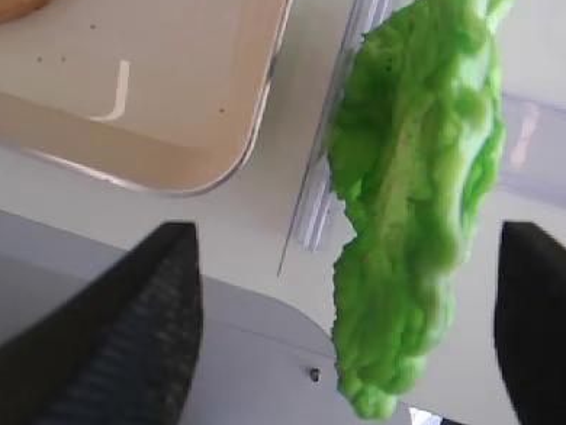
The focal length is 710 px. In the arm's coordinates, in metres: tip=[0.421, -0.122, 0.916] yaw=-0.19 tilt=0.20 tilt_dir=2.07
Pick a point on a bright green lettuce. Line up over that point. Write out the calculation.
Bright green lettuce: at (418, 128)
Spot straight below the gripper: (390, 118)
Offset right in the picture ≈ 0.011 m
Offset up in the picture ≈ 0.021 m
Picture right, in the arm's axes = (cos(yaw), sin(yaw)) = (cos(-0.19), sin(-0.19)) = (0.982, -0.189)
Picture up, in the arm's axes = (-sin(yaw), cos(yaw)) = (0.189, 0.982)
Move = offset right × picture right + offset up × picture up = 0.011 × (0.982, -0.189) + 0.021 × (0.189, 0.982) = (0.015, 0.019) m
Target = tip + move = (0.421, -0.122) + (0.015, 0.019) = (0.436, -0.103) m
Distance to move = √(0.015² + 0.019²) = 0.024 m
Lined up before moving (within 0.02 m)? 0.024 ≥ 0.02, so no
